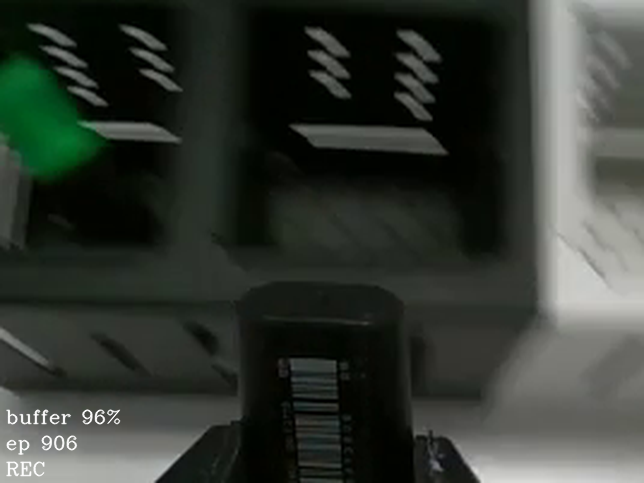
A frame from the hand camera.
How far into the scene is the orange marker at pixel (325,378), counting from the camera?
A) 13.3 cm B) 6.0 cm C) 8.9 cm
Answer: A) 13.3 cm
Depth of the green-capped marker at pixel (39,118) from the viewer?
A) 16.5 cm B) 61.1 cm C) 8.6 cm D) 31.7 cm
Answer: D) 31.7 cm
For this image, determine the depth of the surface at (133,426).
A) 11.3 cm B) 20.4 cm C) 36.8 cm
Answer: C) 36.8 cm
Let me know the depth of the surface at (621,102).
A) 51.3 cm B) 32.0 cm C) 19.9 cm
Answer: B) 32.0 cm
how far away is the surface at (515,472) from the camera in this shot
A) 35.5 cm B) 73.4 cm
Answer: A) 35.5 cm
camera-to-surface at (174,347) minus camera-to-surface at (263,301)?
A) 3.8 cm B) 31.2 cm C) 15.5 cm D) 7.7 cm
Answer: C) 15.5 cm
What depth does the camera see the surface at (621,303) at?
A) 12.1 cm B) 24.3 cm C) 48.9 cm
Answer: B) 24.3 cm
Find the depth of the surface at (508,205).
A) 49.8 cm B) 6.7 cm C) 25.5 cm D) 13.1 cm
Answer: C) 25.5 cm
